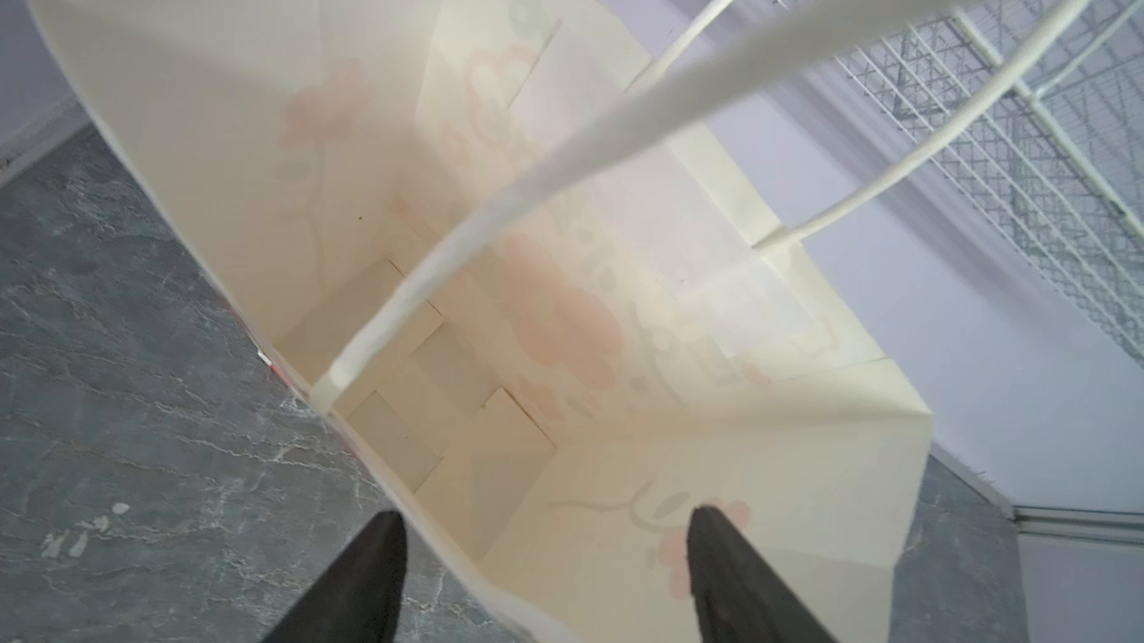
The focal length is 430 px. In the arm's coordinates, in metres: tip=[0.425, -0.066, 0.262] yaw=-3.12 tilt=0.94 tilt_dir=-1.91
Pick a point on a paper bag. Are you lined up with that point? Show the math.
Paper bag: pixel (328, 77)
Where the gripper would land, going straight down: (379, 500)
Offset right in the image ≈ -0.061 m
Offset up in the image ≈ 0.124 m
Image right, in the arm's axes = (cos(yaw), sin(yaw)) = (cos(-3.12), sin(-3.12)) = (-1.000, -0.022)
Image up, in the arm's axes = (-sin(yaw), cos(yaw)) = (0.022, -1.000)
Move = offset right * image right + offset up * image up = -0.061 * (-1.000, -0.022) + 0.124 * (0.022, -1.000) = (0.064, -0.123) m
New position = tip + move = (0.425, -0.066) + (0.064, -0.123) = (0.489, -0.189) m
Length of the move = sqrt(0.064^2 + (-0.123)^2) = 0.139 m
Lined up (within 0.02 m)? 0.139 >= 0.02, so no
